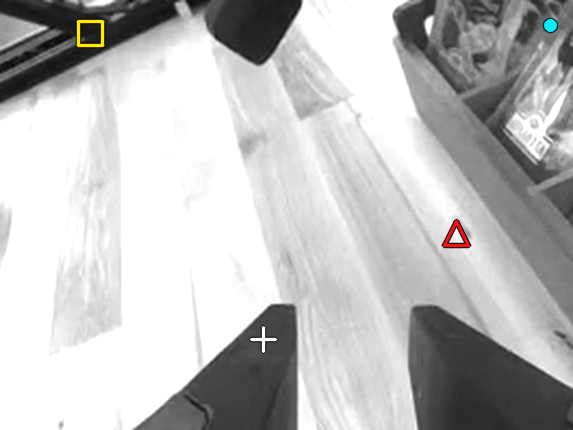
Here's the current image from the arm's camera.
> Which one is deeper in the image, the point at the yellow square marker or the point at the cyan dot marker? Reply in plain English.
Between the point at the yellow square marker and the point at the cyan dot marker, the one that lies farther from the camera is the point at the yellow square marker.
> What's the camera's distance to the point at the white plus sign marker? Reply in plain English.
In this image, the depth of the point at the white plus sign marker is roughly 0.092 m.
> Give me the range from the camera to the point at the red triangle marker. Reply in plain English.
The range from the camera to the point at the red triangle marker is 0.331 m.
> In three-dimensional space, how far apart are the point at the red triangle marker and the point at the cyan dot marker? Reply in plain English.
The segment joining the point at the red triangle marker and the point at the cyan dot marker has a length of 0.102 m.
